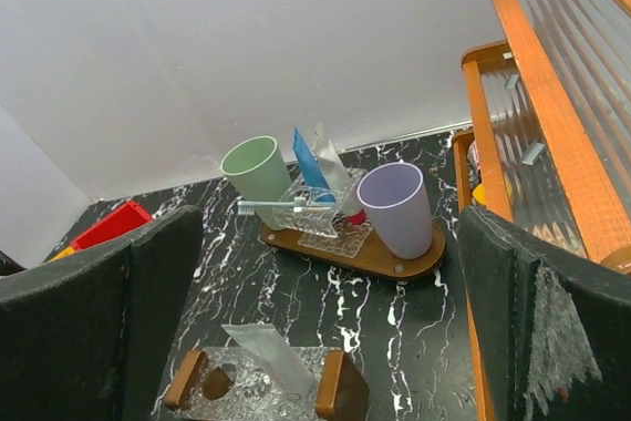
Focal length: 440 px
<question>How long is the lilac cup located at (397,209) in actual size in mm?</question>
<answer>116 mm</answer>
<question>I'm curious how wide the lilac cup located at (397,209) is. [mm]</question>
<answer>68 mm</answer>
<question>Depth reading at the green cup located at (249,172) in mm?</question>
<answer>586 mm</answer>
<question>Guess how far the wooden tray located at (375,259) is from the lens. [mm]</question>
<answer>562 mm</answer>
